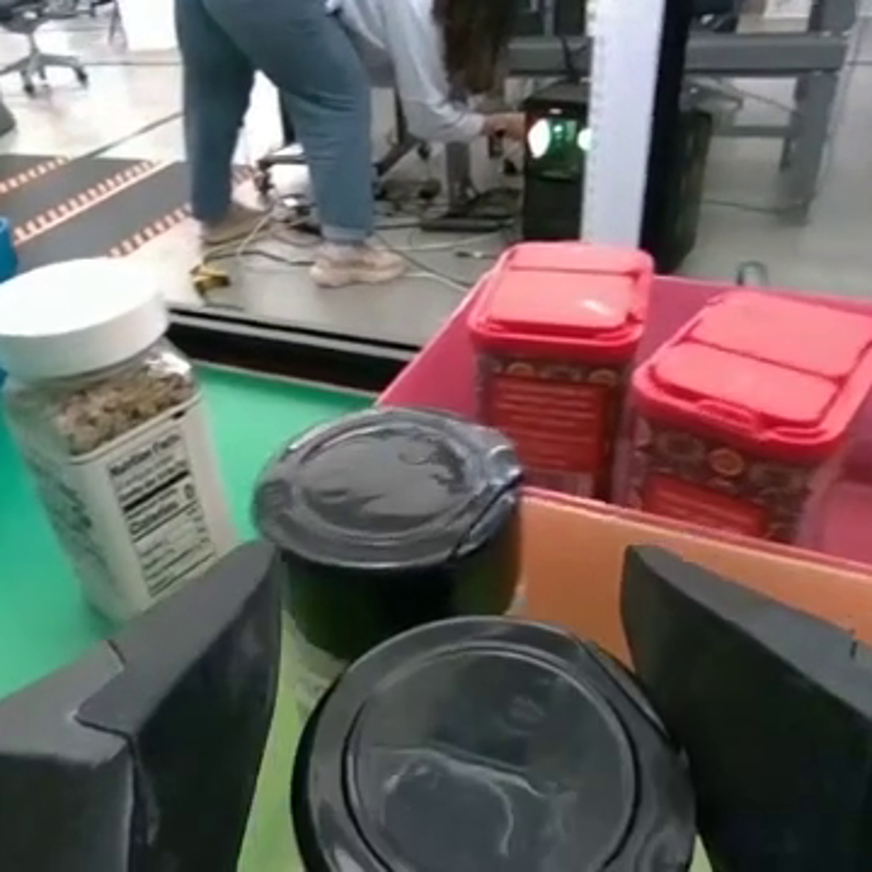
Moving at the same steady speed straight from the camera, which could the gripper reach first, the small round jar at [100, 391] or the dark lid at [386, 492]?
the dark lid
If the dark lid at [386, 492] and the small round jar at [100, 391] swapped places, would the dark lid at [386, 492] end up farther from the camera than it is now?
yes
